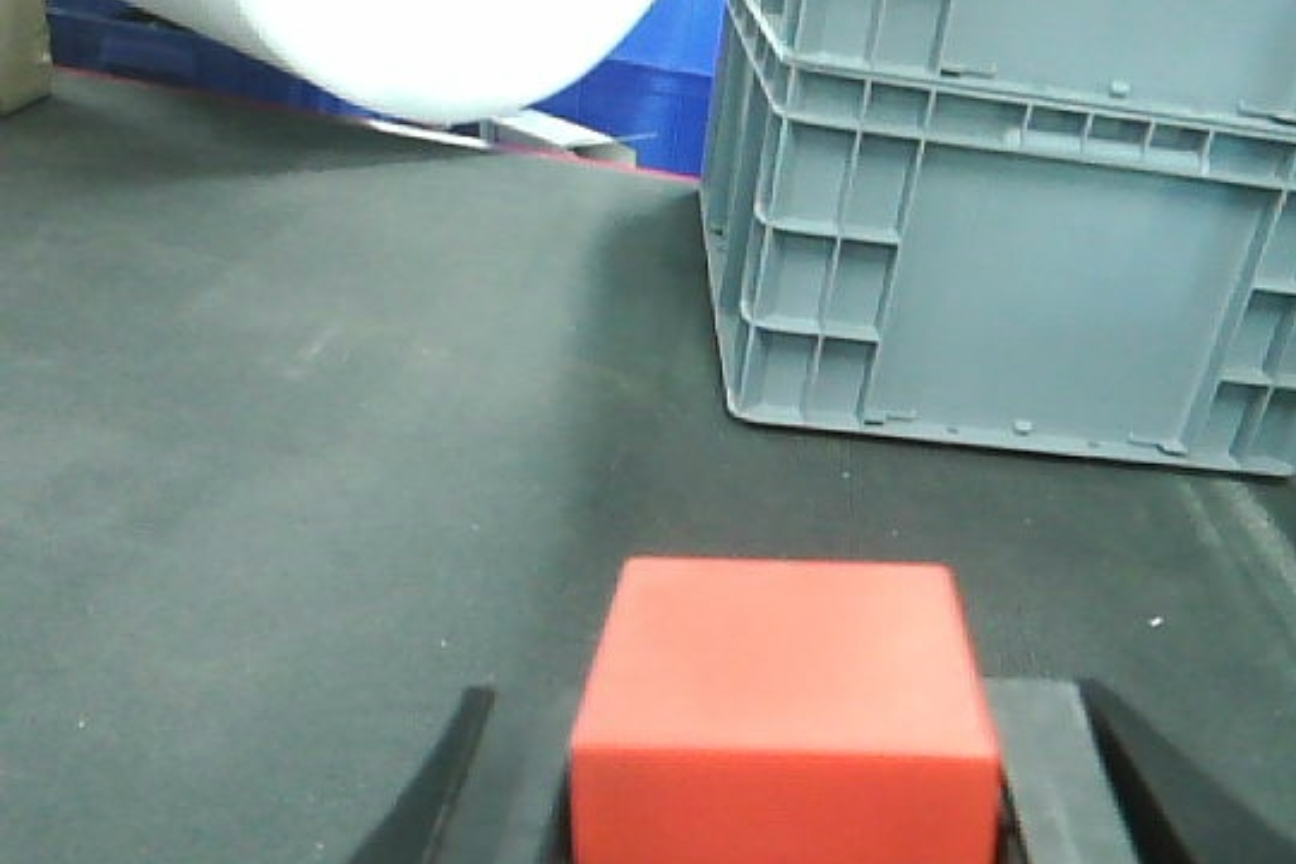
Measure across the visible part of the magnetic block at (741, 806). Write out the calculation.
Real span ~ 3.3 cm
Opposite edges: (570, 806), (999, 806)
Apparent span = 999 - 570 = 429 px
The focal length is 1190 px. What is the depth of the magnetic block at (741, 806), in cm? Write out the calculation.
Depth = focal length * real span / apparent span = 1190 * 3.3 / 429 = 9.2 cm
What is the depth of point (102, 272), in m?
0.828
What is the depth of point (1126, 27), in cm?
68.3
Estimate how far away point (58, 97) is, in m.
1.201
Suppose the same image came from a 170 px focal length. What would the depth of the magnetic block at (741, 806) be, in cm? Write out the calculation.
Depth = focal length * real span / apparent span = 170 * 3.3 / 429 = 1.3 cm
